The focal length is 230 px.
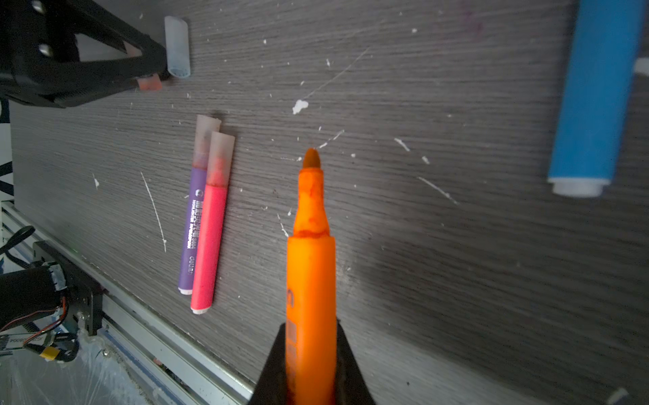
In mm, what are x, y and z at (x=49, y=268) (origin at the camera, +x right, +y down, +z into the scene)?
(-348, 79, 299)

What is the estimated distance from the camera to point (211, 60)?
169 millimetres

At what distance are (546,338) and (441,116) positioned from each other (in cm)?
9.9

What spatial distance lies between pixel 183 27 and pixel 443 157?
20.5 cm

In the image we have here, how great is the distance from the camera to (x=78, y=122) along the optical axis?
27.7cm

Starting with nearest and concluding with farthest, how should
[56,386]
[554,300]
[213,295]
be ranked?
1. [554,300]
2. [213,295]
3. [56,386]

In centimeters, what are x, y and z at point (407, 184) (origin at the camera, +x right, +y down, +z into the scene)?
(4.9, -0.9, 11.5)

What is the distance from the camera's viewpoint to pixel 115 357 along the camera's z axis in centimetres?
26.1

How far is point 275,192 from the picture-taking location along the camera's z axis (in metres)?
0.15

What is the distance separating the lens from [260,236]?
159 millimetres

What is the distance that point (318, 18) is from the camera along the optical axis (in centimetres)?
13.0

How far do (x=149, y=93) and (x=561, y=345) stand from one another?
313 mm

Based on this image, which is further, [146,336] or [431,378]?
[146,336]

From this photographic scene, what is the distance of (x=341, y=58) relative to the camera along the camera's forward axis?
126 millimetres

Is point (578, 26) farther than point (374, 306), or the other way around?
point (374, 306)

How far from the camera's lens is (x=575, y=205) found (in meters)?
0.09

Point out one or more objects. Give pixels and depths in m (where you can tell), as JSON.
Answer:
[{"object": "orange pen", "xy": [311, 273], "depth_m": 0.061}, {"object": "purple pen", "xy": [191, 224], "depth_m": 0.171}, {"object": "blue pen", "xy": [597, 91]}]

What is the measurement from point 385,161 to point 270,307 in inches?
4.69
